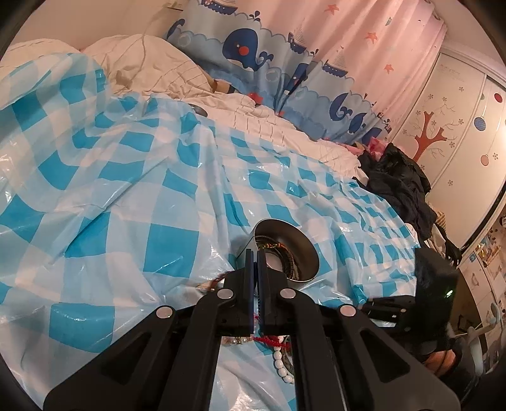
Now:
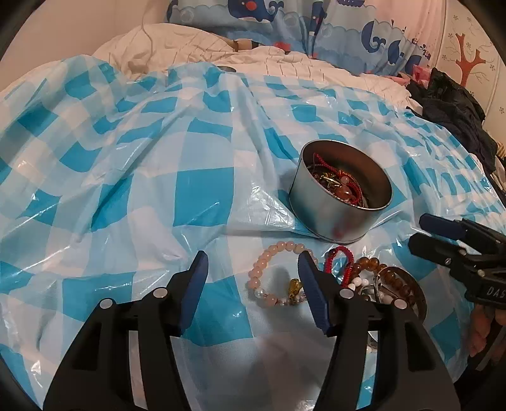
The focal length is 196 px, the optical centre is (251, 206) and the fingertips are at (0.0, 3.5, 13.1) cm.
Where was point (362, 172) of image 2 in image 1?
[297, 246]
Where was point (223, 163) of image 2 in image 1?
[190, 225]
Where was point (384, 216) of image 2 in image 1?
[310, 283]
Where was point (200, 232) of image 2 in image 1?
[165, 279]
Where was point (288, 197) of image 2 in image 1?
[236, 261]
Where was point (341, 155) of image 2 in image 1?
[282, 230]
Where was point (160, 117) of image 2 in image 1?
[138, 158]
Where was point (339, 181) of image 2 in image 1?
[277, 251]
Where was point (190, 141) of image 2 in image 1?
[163, 196]
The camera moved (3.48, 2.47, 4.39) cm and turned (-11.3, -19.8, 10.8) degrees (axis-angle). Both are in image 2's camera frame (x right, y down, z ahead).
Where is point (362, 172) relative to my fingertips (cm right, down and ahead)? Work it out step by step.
Same point in image 1: (297, 246)
Lens distortion: too large to triangulate
Depth ≈ 19.3 cm
Right of the camera ≈ 12.6 cm
Down from the camera ≈ -3.9 cm
From the fingertips = (right, down, depth) - fingertips = (12.6, -3.9, 19.3) - (0.0, 3.5, 13.1) = (12.6, -7.4, 6.2) cm
Would closing now pinch that exact spot? no
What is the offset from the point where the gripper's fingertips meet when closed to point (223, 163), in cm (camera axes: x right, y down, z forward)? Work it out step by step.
Same point in image 1: (190, 225)
Lens distortion: small
Without the rotation = (190, 225) rotated by (11.3, 19.8, -10.8) degrees = (260, 190)
Disparity in x = 260 - 223 = 37 px
Pixels from centre = 260 - 251 = 9 px
Depth = (focal length × move right - pixels from centre × move ahead) / disparity = (196 × 3.48 - 9 × 4.39) / 37 = (682.08 - 39.51) / 37 = 642.57 / 37 = 17.4 cm
Right of the camera = (x - centre x) × depth / focal length = (223 - 251) × 17.4 / 196 = -2.5 cm
Down from the camera = (y - centre y) × depth / focal length = (163 - 206) × 17.4 / 196 = -3.8 cm
From the fingertips = (right, down, depth) - fingertips = (-2.5, -3.8, 17.4) - (0.0, 3.5, 13.1) = (-2.5, -7.3, 4.3) cm
Would closing now pinch that exact spot? no
